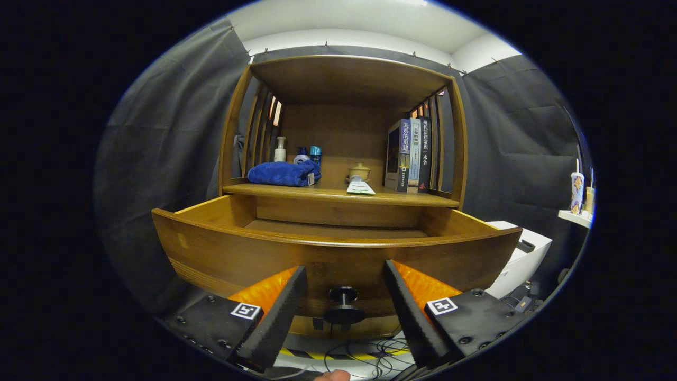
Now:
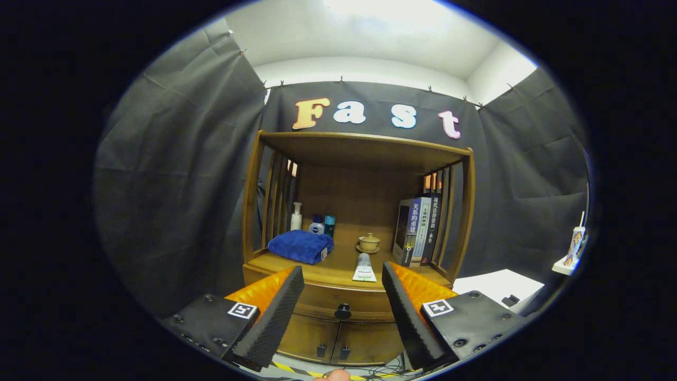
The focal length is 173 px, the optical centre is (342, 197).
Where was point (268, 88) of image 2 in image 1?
[252, 55]
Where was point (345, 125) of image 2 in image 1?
hidden
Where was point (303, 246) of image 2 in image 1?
[287, 167]
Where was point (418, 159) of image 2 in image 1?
[403, 87]
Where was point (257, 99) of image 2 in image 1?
[241, 65]
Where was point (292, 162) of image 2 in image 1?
[276, 99]
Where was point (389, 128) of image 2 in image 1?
hidden
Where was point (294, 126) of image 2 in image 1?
hidden
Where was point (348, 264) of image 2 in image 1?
[338, 187]
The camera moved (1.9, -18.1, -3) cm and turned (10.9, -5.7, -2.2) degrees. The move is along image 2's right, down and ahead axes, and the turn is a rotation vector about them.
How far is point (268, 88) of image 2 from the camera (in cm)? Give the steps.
In image 1: (252, 55)
Lens distortion: too large to triangulate
Depth ≈ 145.7 cm
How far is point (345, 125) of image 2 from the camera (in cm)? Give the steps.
In image 1: hidden, so can't triangulate
Depth ≈ 129.5 cm
